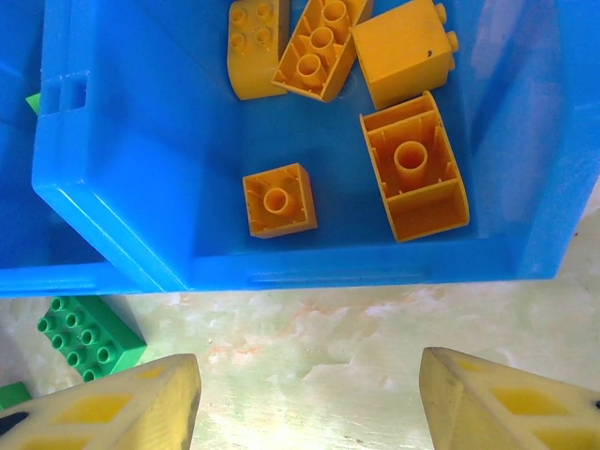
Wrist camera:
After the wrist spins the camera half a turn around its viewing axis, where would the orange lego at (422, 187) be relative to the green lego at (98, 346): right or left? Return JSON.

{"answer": "left"}

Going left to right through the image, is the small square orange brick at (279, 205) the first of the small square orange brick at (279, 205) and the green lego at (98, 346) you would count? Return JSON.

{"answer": "no"}

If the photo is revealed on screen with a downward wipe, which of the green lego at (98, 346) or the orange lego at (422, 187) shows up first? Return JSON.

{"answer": "the orange lego"}

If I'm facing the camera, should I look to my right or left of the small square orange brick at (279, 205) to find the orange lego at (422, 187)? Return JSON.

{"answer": "left"}

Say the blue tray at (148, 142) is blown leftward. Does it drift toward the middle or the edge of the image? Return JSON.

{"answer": "the edge"}

